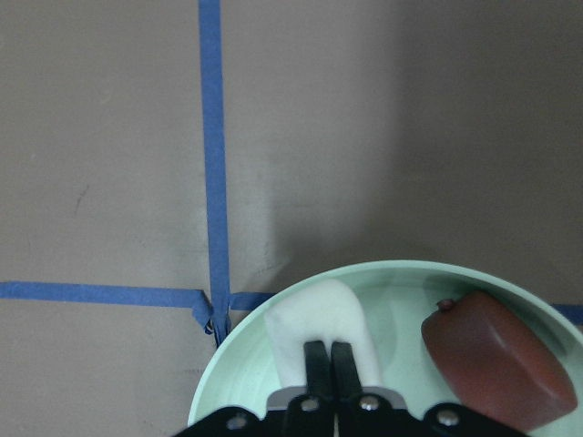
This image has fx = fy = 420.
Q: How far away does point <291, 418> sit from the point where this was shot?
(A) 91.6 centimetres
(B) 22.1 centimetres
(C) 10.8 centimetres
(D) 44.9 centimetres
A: C
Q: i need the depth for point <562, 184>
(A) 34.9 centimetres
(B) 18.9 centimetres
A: B
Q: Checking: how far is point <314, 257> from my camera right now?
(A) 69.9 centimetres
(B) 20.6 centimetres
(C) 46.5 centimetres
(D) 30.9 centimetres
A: B
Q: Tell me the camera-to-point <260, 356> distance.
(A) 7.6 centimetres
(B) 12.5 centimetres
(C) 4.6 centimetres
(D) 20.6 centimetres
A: D
